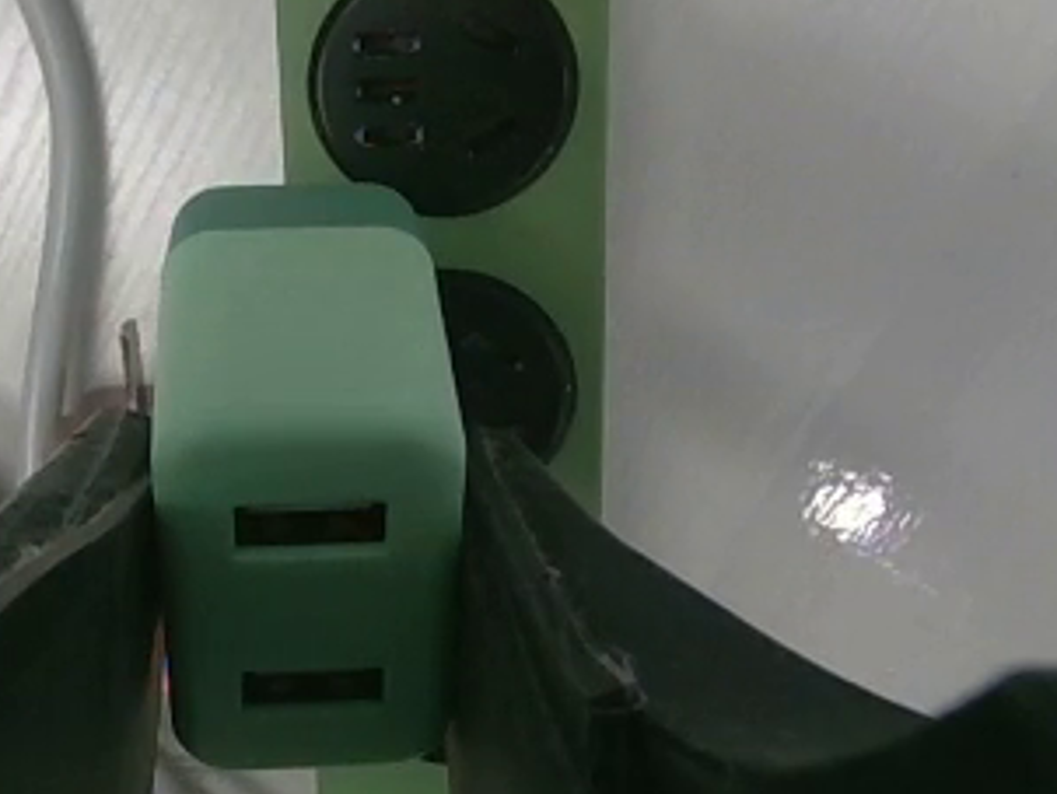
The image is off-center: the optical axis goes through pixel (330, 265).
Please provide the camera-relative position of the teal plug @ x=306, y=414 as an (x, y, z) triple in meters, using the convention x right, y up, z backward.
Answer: -0.002, -0.012, -0.112
